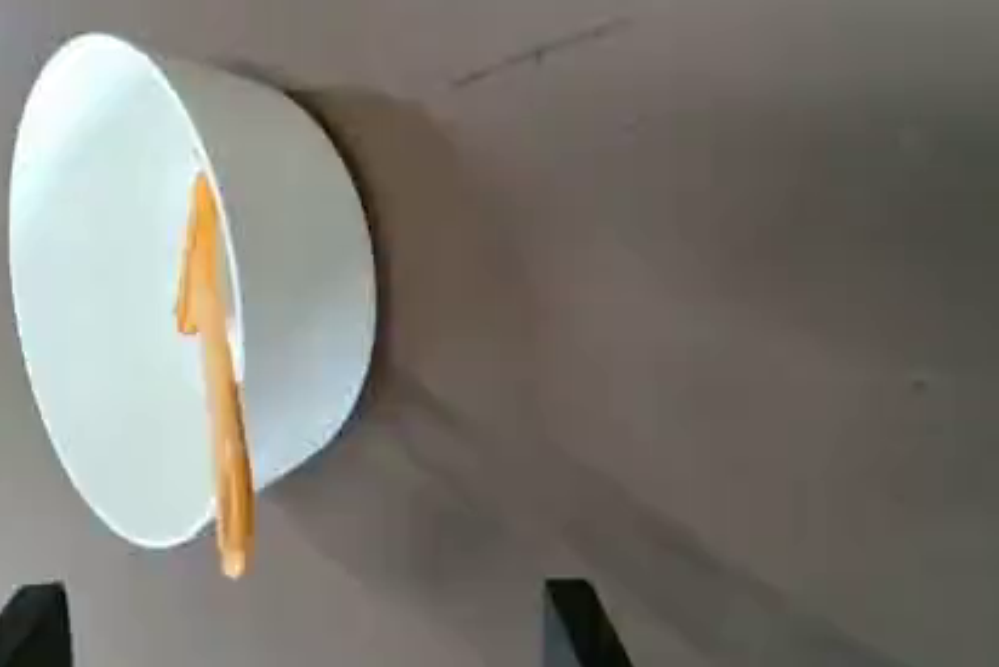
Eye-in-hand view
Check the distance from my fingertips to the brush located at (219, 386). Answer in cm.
4.6 centimeters
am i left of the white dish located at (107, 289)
No
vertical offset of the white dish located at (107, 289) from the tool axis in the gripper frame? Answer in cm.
3.6 centimeters up
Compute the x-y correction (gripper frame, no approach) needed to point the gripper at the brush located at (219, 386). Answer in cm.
2.0 centimeters left, 2.8 centimeters up
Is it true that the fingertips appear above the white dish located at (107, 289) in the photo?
No
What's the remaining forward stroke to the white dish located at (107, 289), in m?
0.113 meters
